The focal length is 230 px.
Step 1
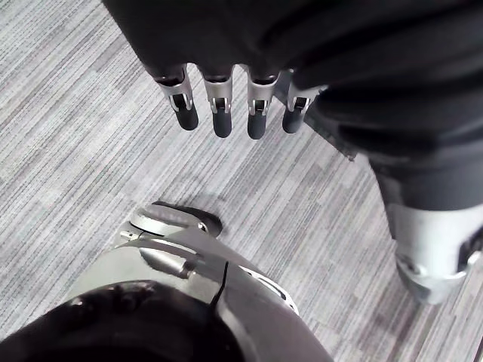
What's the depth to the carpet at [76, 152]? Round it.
52 cm

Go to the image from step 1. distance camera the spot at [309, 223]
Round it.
65 cm

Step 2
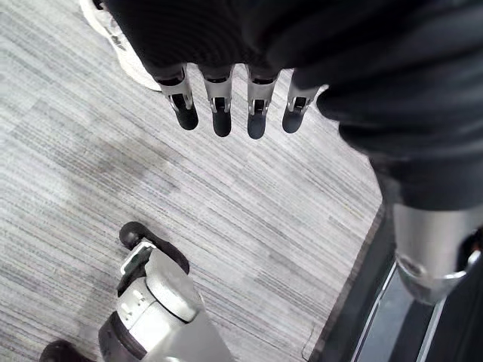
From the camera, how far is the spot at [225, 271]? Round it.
59 cm

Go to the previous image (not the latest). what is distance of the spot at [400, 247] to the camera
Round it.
10 cm

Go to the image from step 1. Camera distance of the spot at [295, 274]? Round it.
63 cm

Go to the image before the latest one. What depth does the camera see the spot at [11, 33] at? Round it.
50 cm

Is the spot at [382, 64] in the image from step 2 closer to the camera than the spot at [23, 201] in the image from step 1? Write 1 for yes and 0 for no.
1

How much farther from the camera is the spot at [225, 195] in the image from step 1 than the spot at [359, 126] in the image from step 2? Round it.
53 cm

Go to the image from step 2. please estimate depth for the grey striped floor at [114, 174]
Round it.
53 cm

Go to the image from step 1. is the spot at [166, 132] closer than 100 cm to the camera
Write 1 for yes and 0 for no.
1

